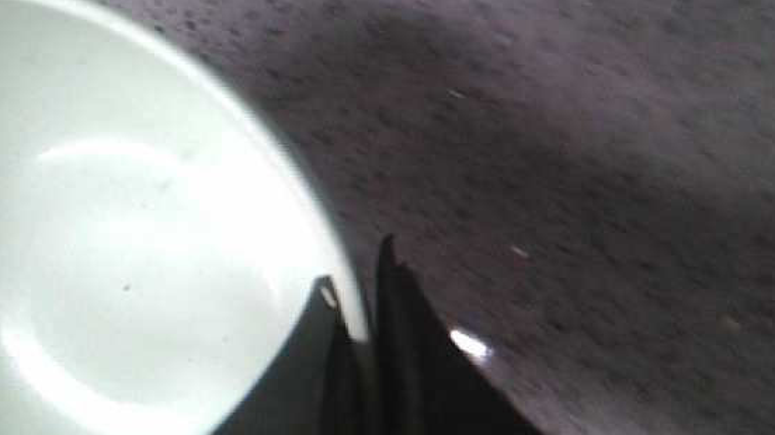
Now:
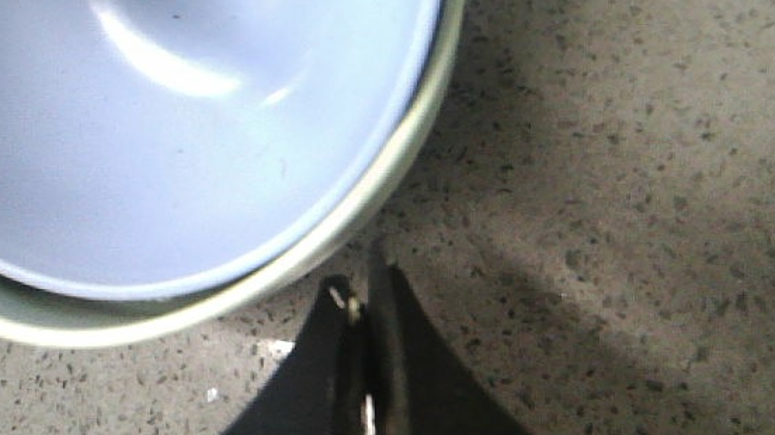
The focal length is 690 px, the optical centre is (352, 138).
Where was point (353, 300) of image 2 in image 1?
on the gripper
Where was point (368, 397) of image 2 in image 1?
on the gripper
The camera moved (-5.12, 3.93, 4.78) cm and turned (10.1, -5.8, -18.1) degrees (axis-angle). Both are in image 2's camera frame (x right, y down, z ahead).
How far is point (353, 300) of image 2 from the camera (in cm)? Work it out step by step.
In image 1: it moves with the camera, so can't triangulate
Depth ≈ 10.3 cm
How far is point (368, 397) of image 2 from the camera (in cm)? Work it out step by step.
In image 1: it moves with the camera, so can't triangulate
Depth ≈ 9.9 cm
